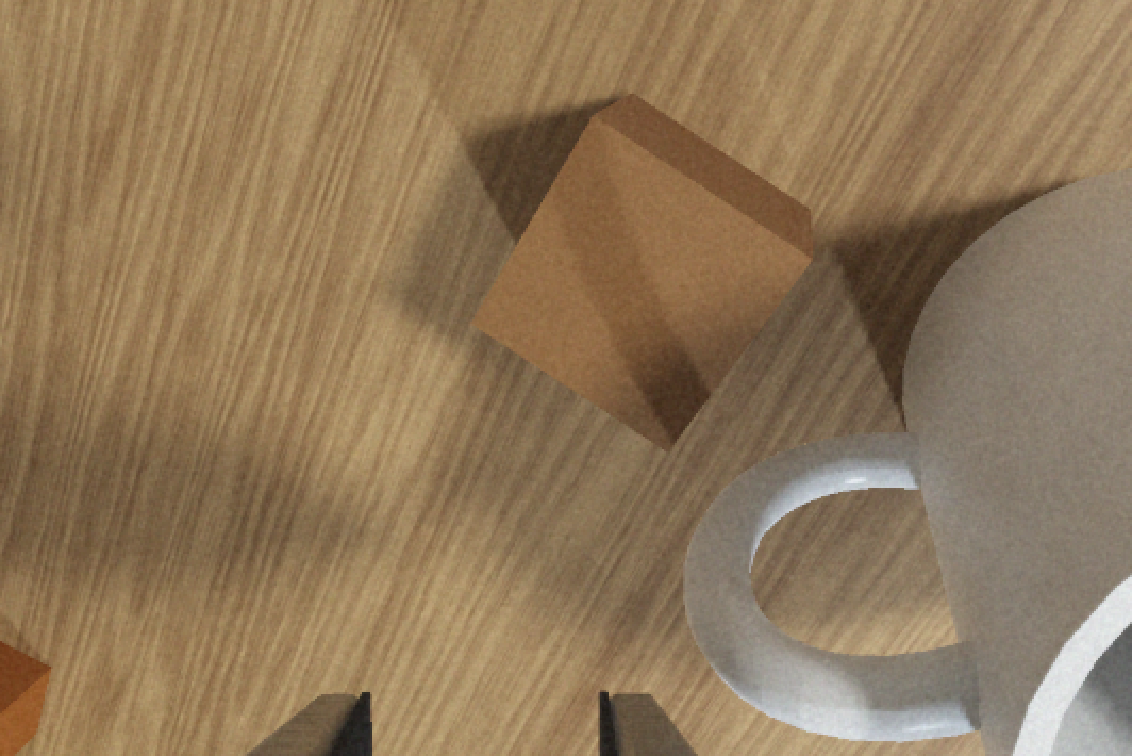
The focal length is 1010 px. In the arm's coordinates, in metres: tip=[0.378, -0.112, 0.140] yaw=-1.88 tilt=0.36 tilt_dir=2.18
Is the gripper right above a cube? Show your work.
Cube: at (647, 269)
Where the gripper would land: (603, 461)
Error right in the image ≈ 0.014 m
Error up in the image ≈ 0.053 m
Image right, in the arm's axes = (cos(yaw), sin(yaw)) = (cos(-1.88), sin(-1.88)) = (-0.304, -0.953)
Image up, in the arm's axes = (-sin(yaw), cos(yaw)) = (0.953, -0.304)
Move = error right × image right + error up × image up = 0.014 × (-0.304, -0.953) + 0.053 × (0.953, -0.304) = (0.046, -0.029) m
Target = tip + move = (0.378, -0.112) + (0.046, -0.029) = (0.424, -0.141) m
Distance to move = √(0.046² + (-0.029)²) = 0.054 m
Lined up (within 0.02 m)? 0.054 ≥ 0.02, so no
